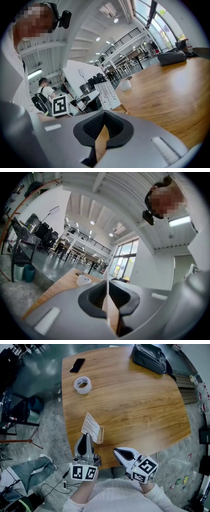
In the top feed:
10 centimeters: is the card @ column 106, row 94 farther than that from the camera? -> Yep.
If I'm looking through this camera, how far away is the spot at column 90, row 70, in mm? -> 4129 millimeters.
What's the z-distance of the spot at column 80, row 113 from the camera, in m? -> 0.131 meters.
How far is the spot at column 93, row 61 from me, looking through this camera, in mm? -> 7164 millimeters.
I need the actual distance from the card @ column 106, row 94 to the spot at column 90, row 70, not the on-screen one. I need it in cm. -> 434.0 centimeters.
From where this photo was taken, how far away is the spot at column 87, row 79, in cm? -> 347.3 centimeters.
